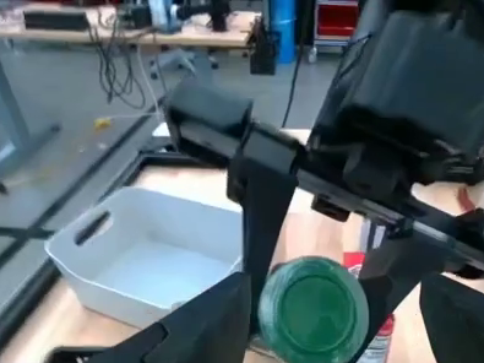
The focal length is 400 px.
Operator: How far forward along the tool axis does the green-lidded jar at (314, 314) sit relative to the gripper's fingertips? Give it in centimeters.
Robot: 3.8 cm
